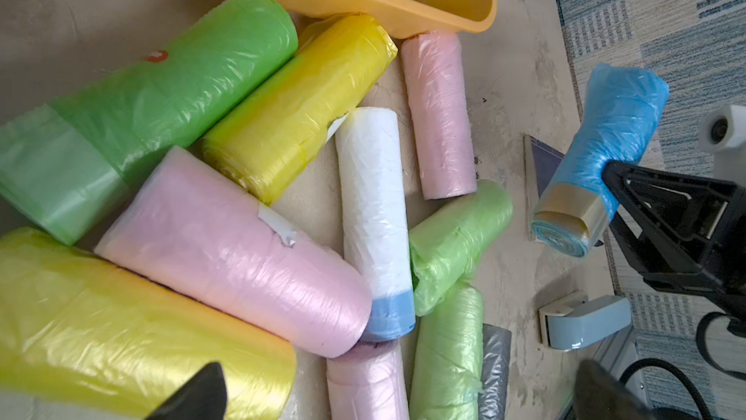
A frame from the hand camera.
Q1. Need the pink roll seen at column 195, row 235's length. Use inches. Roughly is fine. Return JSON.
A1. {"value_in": 5}

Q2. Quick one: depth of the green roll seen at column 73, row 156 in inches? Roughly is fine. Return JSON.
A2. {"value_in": 5}

